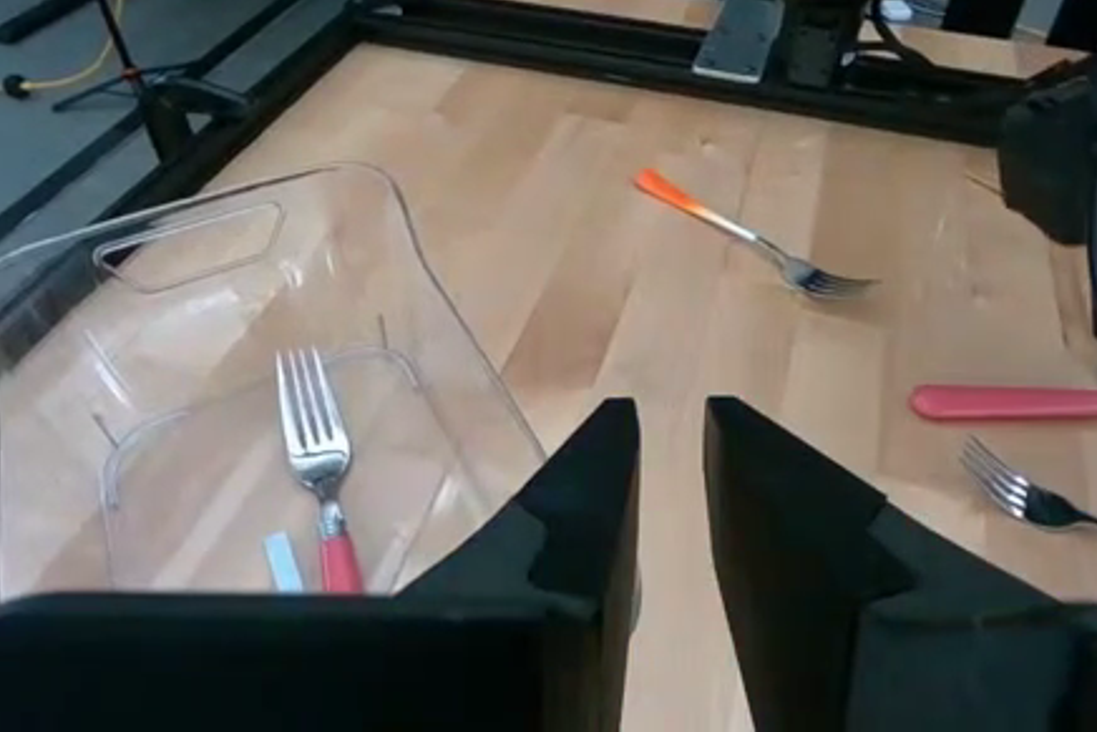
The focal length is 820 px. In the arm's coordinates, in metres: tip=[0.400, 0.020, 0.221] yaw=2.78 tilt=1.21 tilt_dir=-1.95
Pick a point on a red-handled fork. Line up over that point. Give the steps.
Red-handled fork: at (315, 466)
Going straight down, the gripper lands: below the picture
Gap right in the picture ~ -0.126 m
Gap up in the picture ~ 0.151 m
Picture right, in the arm's axes = (cos(yaw), sin(yaw)) = (cos(2.78), sin(2.78)) = (-0.935, 0.354)
Picture up, in the arm's axes = (-sin(yaw), cos(yaw)) = (-0.354, -0.935)
Move = gap right * picture right + gap up * picture up = -0.126 * (-0.935, 0.354) + 0.151 * (-0.354, -0.935) = (0.064, -0.186) m
Target = tip + move = (0.400, 0.020) + (0.064, -0.186) = (0.464, -0.166) m
Length of the move = sqrt(0.064**2 + (-0.186)**2) = 0.197 m
Lined up already (within 0.02 m)? 0.197 >= 0.02, so no
